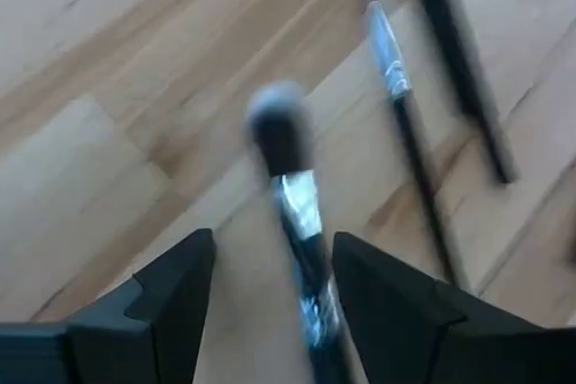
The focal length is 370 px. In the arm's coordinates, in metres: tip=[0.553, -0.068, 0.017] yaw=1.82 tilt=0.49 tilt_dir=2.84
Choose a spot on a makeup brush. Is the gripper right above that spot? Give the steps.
Makeup brush: pixel (293, 220)
Going straight down, the gripper lands at: (277, 251)
Error right in the picture ≈ 0.003 m
Error up in the picture ≈ 0.009 m
Picture right, in the arm's axes = (cos(yaw), sin(yaw)) = (cos(1.82), sin(1.82)) = (-0.247, 0.969)
Picture up, in the arm's axes = (-sin(yaw), cos(yaw)) = (-0.969, -0.247)
Move = error right · picture right + error up · picture up = 0.003 · (-0.247, 0.969) + 0.009 · (-0.969, -0.247) = (-0.009, 0.001) m
Target = tip + move = (0.553, -0.068) + (-0.009, 0.001) = (0.544, -0.067) m
Length of the move = √((-0.009)² + 0.001²) = 0.009 m
Lined up (within 0.02 m)? 0.009 < 0.02, so yes
